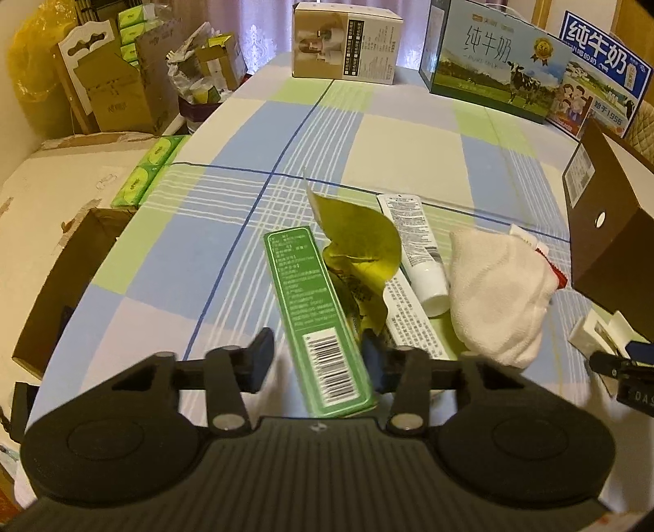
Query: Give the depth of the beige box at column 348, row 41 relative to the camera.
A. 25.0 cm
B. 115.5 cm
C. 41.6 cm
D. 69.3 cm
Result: C
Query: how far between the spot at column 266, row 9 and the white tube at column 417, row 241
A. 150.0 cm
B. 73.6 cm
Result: A
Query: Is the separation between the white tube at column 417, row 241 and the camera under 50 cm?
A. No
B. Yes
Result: B
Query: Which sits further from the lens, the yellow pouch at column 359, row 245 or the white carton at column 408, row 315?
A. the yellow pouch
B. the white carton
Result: B
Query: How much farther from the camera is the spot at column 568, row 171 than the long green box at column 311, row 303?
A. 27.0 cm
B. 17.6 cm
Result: B
